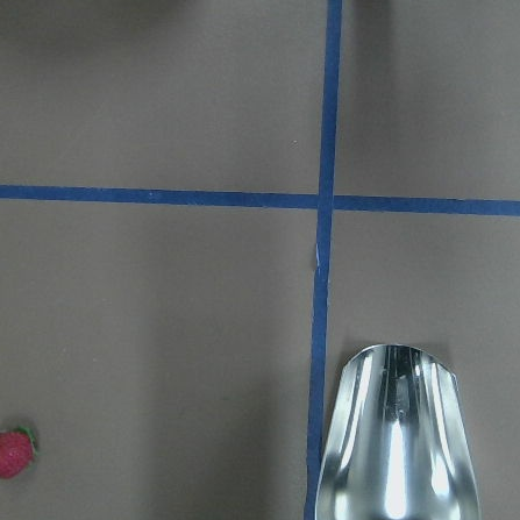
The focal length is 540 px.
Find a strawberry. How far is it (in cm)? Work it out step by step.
Pixel: (12, 449)
Edges: (9, 432), (9, 477)
Apparent size = 477 - 432 = 45 px
Actual size: about 2.9 cm
Distance from the camera = focal length * actual size / apparent size = 540 * 2.9 / 45 = 34.8 cm
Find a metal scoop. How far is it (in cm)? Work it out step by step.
Pixel: (397, 471)
Edges: (328, 437), (464, 437)
Apparent size = 464 - 328 = 136 px
Actual size: about 8.6 cm
Distance from the camera = focal length * actual size / apparent size = 540 * 8.6 / 136 = 34.1 cm
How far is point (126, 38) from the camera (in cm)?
38.4
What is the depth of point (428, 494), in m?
0.332
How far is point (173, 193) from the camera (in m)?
0.378
